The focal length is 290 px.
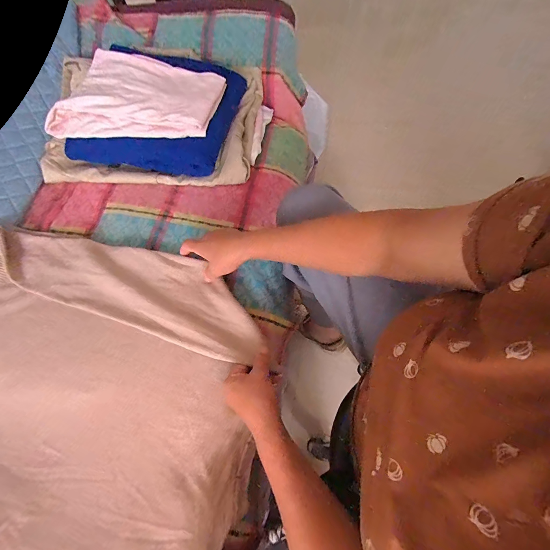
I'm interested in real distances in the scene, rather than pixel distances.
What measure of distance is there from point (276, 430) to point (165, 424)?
182 mm

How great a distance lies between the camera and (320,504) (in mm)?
323

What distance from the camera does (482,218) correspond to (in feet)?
0.779

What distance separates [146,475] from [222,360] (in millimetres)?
184

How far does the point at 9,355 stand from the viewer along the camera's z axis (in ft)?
1.573

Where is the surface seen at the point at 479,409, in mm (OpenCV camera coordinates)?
(146, 96, 206)

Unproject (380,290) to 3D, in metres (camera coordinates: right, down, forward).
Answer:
(0.159, 0.023, 0.434)

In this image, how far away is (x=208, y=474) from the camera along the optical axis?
409 mm

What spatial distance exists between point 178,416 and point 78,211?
0.472 meters

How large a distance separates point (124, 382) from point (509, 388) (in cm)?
47.9

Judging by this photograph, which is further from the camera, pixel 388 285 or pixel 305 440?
pixel 305 440

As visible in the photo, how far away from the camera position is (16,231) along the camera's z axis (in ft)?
1.829

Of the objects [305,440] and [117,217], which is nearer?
[117,217]

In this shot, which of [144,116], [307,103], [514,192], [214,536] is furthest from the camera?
[307,103]

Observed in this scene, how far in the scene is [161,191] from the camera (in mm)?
609

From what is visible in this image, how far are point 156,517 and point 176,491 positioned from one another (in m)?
0.036

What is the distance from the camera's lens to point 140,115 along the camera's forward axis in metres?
0.558

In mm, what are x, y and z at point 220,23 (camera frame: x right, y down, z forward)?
(-125, -577, 661)

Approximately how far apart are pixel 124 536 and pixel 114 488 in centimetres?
5.7

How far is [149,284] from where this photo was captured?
503 millimetres

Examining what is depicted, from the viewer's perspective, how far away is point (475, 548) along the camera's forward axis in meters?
0.183

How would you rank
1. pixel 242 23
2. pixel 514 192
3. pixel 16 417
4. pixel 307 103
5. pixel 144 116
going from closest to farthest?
pixel 514 192
pixel 16 417
pixel 144 116
pixel 242 23
pixel 307 103

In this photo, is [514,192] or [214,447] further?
[214,447]
